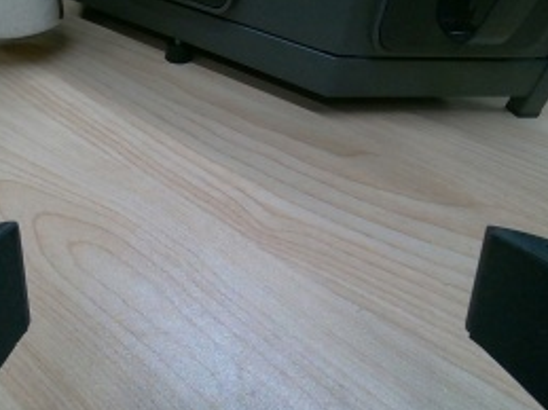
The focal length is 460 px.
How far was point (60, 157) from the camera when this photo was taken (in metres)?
0.195

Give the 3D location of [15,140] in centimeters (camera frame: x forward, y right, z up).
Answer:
(20.1, -12.1, 3.0)

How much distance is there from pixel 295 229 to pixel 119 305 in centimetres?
7.3

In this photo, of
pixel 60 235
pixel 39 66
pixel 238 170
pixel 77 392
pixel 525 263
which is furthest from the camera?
pixel 39 66

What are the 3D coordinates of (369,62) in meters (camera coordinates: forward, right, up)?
(0.239, 0.046, 0.071)

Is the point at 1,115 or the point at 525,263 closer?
the point at 525,263

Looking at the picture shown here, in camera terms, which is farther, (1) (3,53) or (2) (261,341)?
(1) (3,53)

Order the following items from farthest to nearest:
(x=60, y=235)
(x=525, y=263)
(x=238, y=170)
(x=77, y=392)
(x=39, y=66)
(x=39, y=66)
(x=238, y=170)
(x=60, y=235)
(x=77, y=392)
(x=525, y=263)

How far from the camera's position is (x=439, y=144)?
0.248 meters

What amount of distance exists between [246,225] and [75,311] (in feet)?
0.235

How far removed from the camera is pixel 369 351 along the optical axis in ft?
0.474

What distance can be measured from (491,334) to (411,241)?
0.095 meters

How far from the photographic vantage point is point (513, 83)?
27.0cm

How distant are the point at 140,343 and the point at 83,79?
183 mm

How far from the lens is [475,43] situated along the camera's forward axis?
25.0 centimetres

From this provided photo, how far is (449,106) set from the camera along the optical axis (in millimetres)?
285

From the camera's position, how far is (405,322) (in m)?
0.155

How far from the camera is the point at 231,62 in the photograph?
29.7 centimetres

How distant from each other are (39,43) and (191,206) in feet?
0.646

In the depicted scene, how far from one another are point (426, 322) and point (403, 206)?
0.197ft

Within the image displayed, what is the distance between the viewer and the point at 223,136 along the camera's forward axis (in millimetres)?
227

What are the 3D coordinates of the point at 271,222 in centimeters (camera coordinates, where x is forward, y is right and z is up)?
(18.2, -0.1, -0.7)
